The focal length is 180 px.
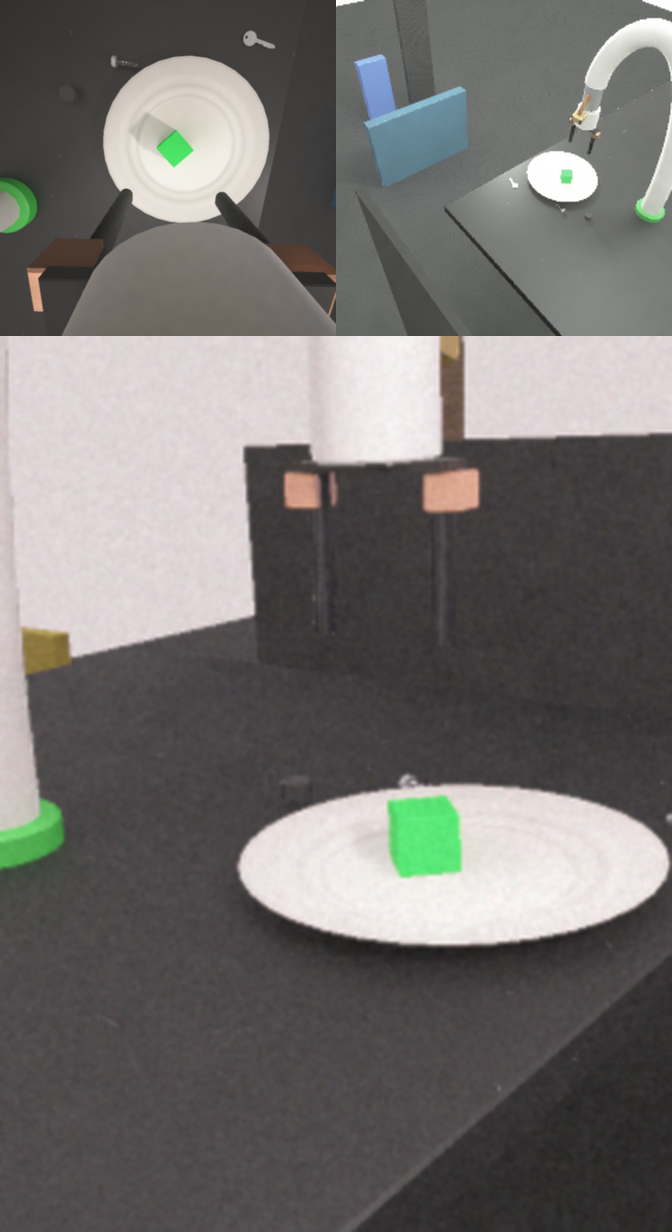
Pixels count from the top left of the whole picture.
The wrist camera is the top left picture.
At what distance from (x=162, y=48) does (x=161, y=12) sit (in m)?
0.044

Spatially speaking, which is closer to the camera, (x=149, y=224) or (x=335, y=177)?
(x=149, y=224)

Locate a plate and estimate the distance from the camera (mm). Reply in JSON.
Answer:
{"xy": [205, 123], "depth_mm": 277}

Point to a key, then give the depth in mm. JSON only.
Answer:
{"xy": [254, 40], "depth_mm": 253}

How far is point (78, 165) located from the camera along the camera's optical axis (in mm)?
293

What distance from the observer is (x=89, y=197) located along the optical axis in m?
0.306

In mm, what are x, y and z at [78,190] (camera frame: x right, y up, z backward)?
(-150, -39, -303)

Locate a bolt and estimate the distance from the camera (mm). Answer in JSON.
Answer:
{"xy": [122, 62], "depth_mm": 252}

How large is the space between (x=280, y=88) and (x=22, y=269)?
0.540 m

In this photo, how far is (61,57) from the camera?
0.258 meters

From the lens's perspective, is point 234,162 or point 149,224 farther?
point 149,224

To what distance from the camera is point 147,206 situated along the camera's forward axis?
0.966 feet

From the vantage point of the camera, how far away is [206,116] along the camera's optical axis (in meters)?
0.274

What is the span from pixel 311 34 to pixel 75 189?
1477 mm

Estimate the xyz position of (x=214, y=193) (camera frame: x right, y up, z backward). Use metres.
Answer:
(0.076, -0.042, -0.296)

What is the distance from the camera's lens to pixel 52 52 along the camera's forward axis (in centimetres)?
25.7

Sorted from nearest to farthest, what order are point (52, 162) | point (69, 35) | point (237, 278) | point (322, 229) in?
point (237, 278) → point (69, 35) → point (52, 162) → point (322, 229)

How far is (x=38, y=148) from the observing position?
28.7 centimetres

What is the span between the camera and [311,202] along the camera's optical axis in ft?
4.206

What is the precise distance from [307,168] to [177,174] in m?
1.320

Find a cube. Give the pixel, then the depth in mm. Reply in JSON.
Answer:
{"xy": [174, 148], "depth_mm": 247}
